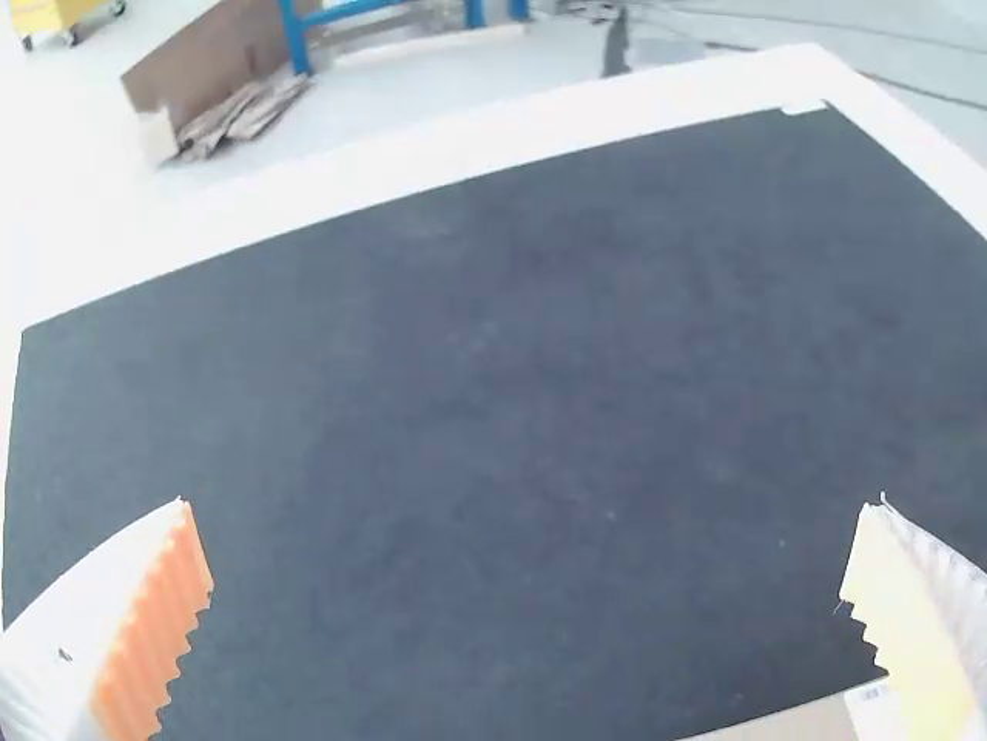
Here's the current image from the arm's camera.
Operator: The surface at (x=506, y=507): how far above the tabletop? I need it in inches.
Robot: 0.0
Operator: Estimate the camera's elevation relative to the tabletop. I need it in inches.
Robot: 19.2
